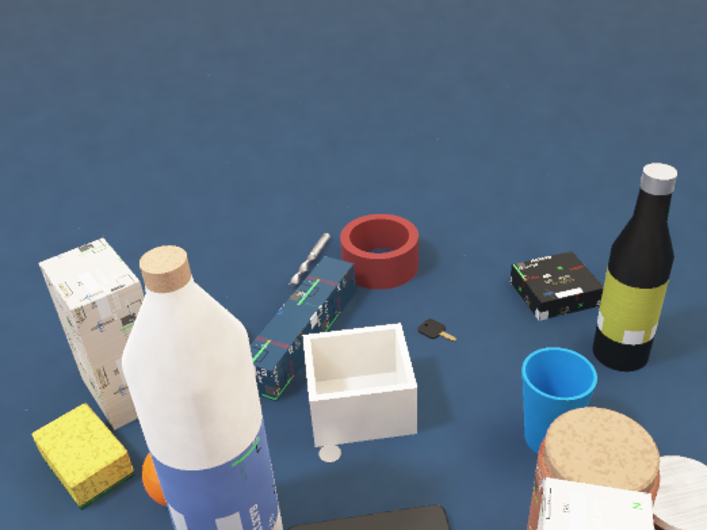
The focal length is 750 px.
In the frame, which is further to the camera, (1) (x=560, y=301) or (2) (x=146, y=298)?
(1) (x=560, y=301)

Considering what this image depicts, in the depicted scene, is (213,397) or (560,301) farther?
(560,301)

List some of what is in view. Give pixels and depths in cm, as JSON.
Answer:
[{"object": "box", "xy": [555, 285], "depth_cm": 88.1}, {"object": "cup", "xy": [557, 381], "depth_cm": 72.6}]

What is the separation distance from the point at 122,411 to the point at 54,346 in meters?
0.17

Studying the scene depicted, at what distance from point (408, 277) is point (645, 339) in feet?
0.96

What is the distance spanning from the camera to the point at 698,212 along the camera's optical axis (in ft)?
3.40

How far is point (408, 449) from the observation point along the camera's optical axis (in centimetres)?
73.7

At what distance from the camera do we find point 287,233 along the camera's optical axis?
1046 mm

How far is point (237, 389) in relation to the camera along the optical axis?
1.702 ft

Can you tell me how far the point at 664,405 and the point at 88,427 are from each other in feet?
1.89

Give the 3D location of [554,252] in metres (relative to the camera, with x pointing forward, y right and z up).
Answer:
(0.979, 0.265, 0.016)

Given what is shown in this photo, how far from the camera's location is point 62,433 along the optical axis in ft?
2.39

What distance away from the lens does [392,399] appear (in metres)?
0.72

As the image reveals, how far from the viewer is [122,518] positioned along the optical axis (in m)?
0.69

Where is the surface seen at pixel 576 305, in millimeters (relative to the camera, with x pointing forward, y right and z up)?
(877, 262, -48)

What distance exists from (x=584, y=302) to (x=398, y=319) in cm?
22.0

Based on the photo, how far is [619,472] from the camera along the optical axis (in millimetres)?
521
